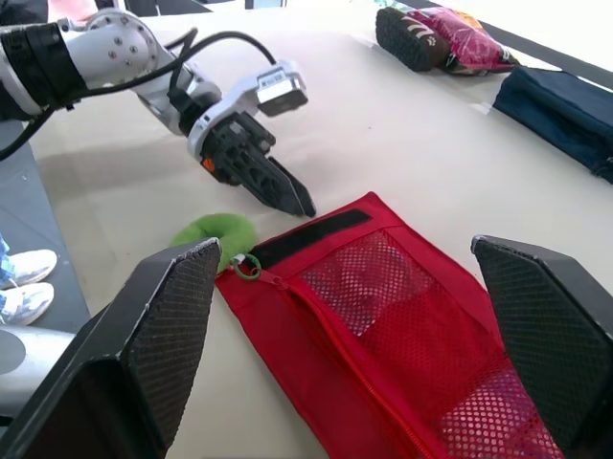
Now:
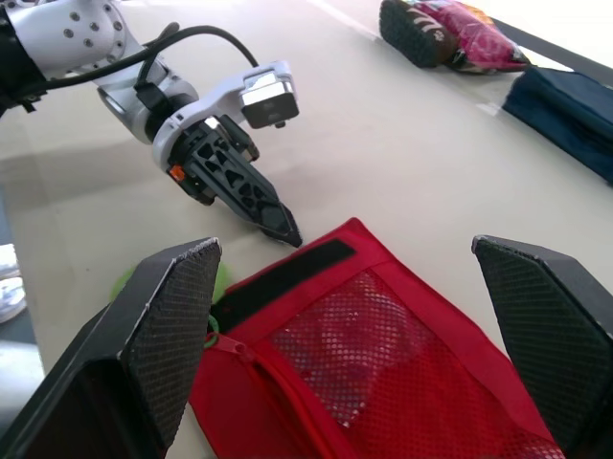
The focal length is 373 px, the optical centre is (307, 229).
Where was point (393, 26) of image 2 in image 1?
[388, 33]
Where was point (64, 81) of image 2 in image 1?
[105, 90]
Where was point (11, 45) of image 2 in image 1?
[62, 58]
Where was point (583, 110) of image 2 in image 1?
[566, 105]
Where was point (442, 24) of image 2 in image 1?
[435, 30]
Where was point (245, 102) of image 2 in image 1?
[260, 100]
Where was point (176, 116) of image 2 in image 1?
[204, 117]
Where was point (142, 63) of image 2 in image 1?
[171, 72]
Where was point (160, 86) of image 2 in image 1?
[188, 90]
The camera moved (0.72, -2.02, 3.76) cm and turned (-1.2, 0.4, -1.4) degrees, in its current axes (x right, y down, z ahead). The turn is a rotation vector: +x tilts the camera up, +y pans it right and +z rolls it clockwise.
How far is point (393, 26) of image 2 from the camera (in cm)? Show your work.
Match in image 1: (388, 33)
Lens distortion: small
Without the rotation = (388, 33) rotated by (1.2, -0.4, 1.4) degrees = (391, 25)
Disparity in x = 391 - 393 = -2 px, too small to triangulate
Estimated depth: about 60.9 cm
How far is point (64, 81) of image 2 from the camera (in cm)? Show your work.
Match in image 1: (105, 90)
Lens distortion: small
Without the rotation = (105, 90) rotated by (1.2, -0.4, 1.4) degrees = (104, 75)
Disparity in x = 104 - 64 = 40 px
Pixels from centre = 104 - 307 = -203 px
Depth = (focal length * move right - pixels from centre * move ahead) / disparity = (373 * 0.72 - (-203) * 3.76) / 40 = (268.56 - (-763.28)) / 40 = 1031.84 / 40 = 25.8 cm
